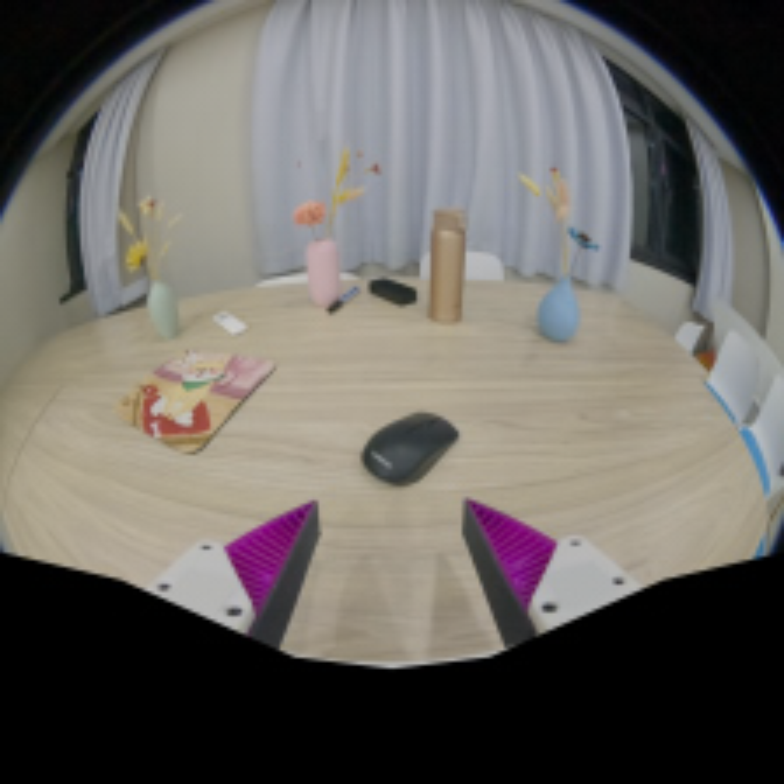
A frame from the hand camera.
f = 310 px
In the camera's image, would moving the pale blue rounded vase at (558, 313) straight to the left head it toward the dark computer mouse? yes
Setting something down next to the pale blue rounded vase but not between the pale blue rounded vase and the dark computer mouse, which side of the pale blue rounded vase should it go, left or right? right
